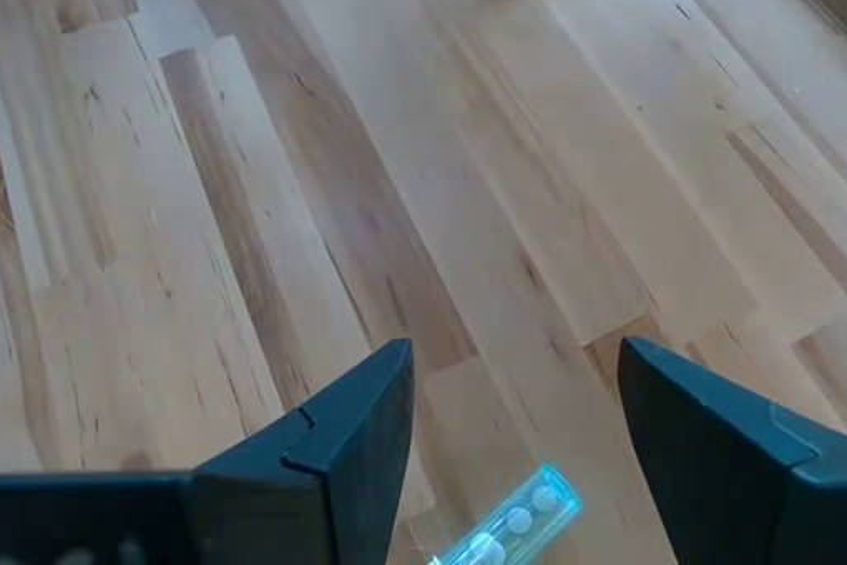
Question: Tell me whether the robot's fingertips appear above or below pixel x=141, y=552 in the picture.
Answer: above

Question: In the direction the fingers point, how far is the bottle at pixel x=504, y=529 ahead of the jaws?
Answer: 0.069 m

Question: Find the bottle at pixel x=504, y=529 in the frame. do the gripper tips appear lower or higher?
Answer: higher

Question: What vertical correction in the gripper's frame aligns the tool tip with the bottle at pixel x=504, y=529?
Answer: down: 0.119 m

